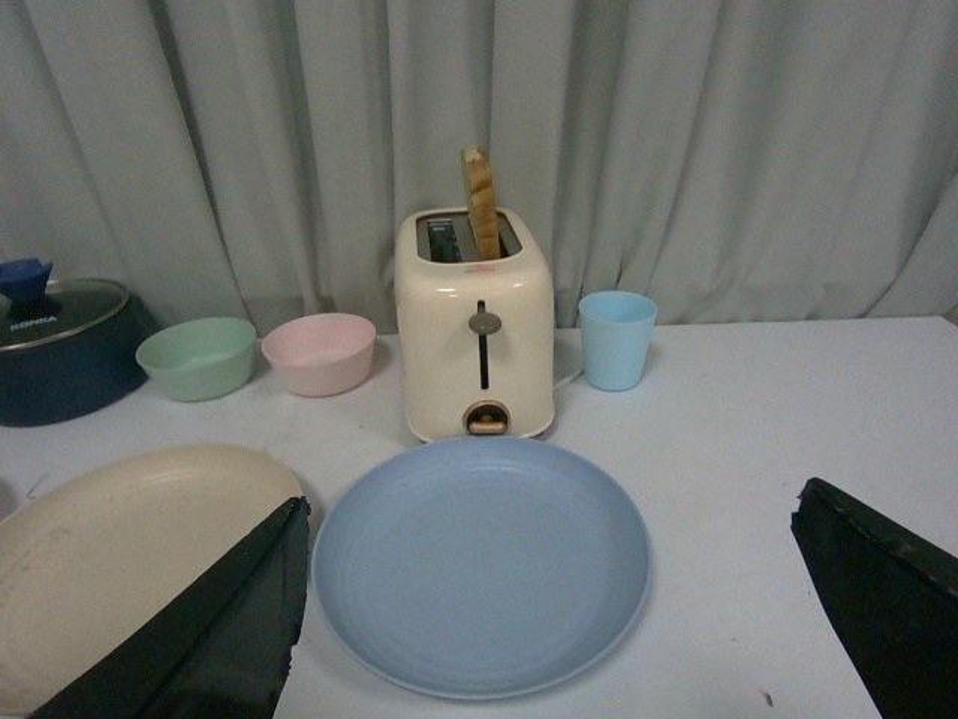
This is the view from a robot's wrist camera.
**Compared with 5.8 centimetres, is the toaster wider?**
Yes.

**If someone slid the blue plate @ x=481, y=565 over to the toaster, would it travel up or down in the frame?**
Up.

